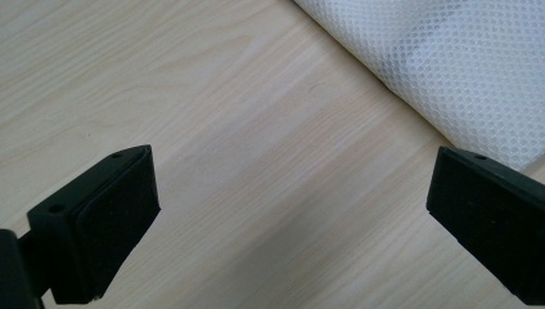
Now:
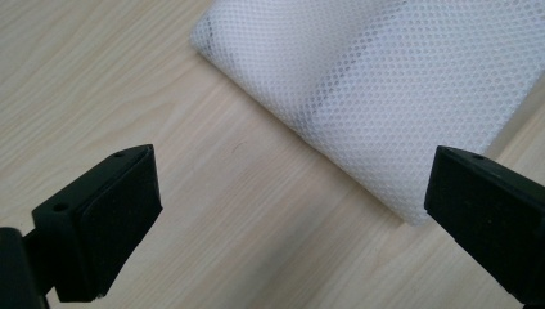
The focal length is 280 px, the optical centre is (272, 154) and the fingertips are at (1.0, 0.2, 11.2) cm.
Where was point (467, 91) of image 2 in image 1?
out of view
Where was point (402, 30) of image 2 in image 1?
out of view
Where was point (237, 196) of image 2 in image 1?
[311, 134]
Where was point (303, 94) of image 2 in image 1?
[398, 36]
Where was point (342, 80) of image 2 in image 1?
[444, 24]
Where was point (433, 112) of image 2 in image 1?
[539, 65]
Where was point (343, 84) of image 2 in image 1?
[445, 28]
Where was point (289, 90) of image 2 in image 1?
[381, 32]
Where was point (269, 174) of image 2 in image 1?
[346, 116]
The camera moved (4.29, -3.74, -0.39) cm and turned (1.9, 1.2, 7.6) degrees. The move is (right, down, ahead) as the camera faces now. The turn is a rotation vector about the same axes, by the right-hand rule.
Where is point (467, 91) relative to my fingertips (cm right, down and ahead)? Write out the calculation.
In image 1: out of view, so can't triangulate
Estimated depth ≈ 15.8 cm
Right of the camera = (x − centre x) × depth ÷ focal length = (467 − 272) × 15.8 ÷ 280 = 11.0 cm
Down from the camera = (y − centre y) × depth ÷ focal length = (91 − 154) × 15.8 ÷ 280 = -3.6 cm
From the fingertips = (right, down, depth) − fingertips = (11.0, -3.6, 15.8) − (1.0, 0.2, 11.2) = (10.0, -3.8, 4.6) cm
Is that point where the fingertips would close? no
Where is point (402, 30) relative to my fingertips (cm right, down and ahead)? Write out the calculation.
In image 1: out of view, so can't triangulate
Estimated depth ≈ 17.0 cm
Right of the camera = (x − centre x) × depth ÷ focal length = (402 − 272) × 17.0 ÷ 280 = 7.9 cm
Down from the camera = (y − centre y) × depth ÷ focal length = (30 − 154) × 17.0 ÷ 280 = -7.5 cm
From the fingertips = (right, down, depth) − fingertips = (7.9, -7.5, 17.0) − (1.0, 0.2, 11.2) = (6.9, -7.7, 5.8) cm
Is that point where the fingertips would close? no
